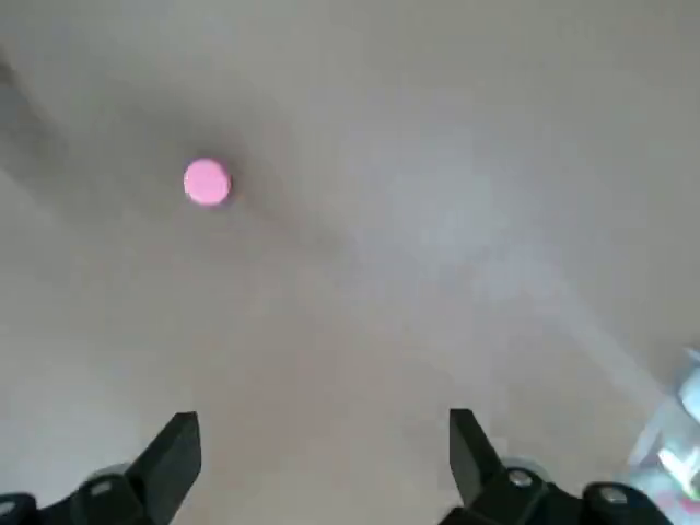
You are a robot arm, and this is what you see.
[INFO] sensor-to-point [407, 326] distance: 17.3in
[INFO] point [558, 177] distance from lens: 16.0in
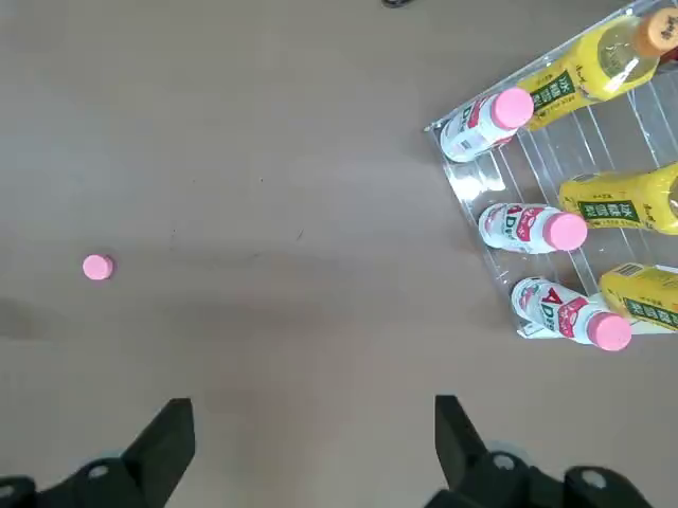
[INFO] sensor-to-point [520, 240] distance: 18.7in
[INFO] point [74, 459] distance from lens: 26.2in
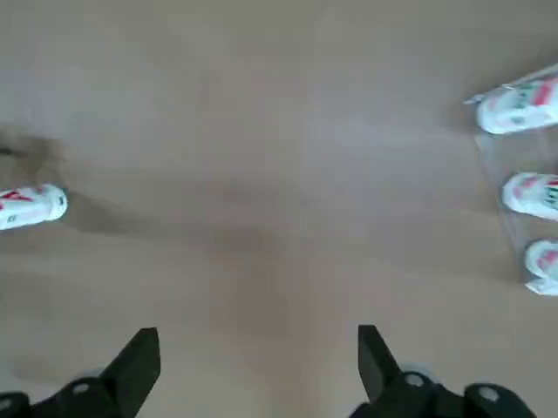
[INFO] sensor-to-point [119, 23] distance: 22.3in
[INFO] point [319, 70] distance from lens: 21.9in
